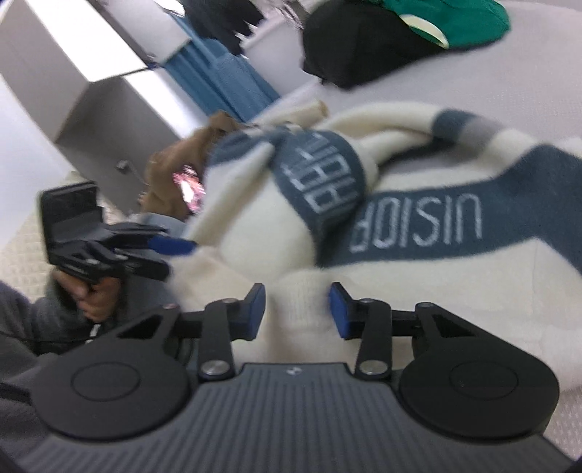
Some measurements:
How far does the camera sit from the point at <225, 73>? [centimeters] A rough figure will do. Tell me briefly.
=> The estimated depth of the point at <225, 73> from the camera is 146 centimeters.
Please give distance of the point at <225, 73> from the point at <147, 18>. [centimeters] A rough figure will do. Tell me briefly.
=> The point at <225, 73> and the point at <147, 18> are 86 centimeters apart.
distance camera the point at <147, 18>
[centimeters] A rough figure will do. Tell me briefly.
=> The camera sees the point at <147, 18> at a depth of 129 centimeters.
Measure the point at <254, 422> to the point at <451, 34>, straight line. [centimeters] A rough figure will do. Tell me briefly.
=> The point at <451, 34> lies at a distance from the point at <254, 422> of about 66 centimeters.
